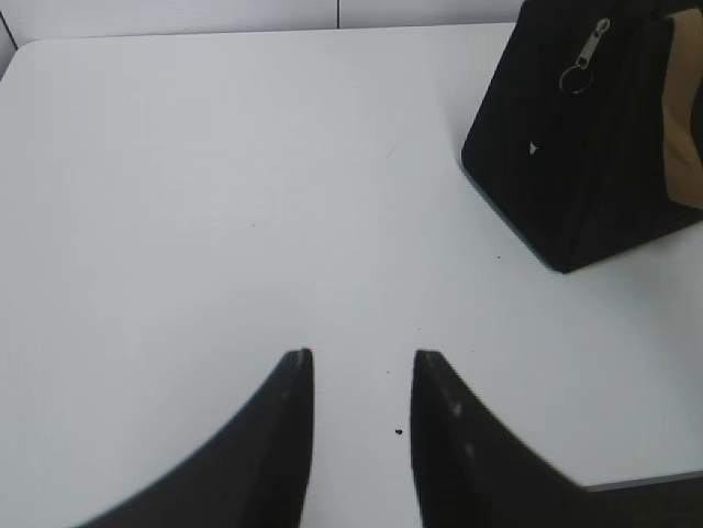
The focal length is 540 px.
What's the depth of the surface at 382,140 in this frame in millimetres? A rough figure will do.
534 mm.
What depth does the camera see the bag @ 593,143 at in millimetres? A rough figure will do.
352 mm.
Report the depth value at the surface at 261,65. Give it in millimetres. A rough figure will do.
623 mm.
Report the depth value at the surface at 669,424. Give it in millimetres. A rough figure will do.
343 mm.
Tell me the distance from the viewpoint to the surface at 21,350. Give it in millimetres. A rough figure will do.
363 mm.
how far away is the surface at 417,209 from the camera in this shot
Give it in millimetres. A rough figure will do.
469 mm.
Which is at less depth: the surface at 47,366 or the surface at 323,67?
The surface at 47,366.
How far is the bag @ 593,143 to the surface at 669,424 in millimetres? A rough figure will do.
184 mm.
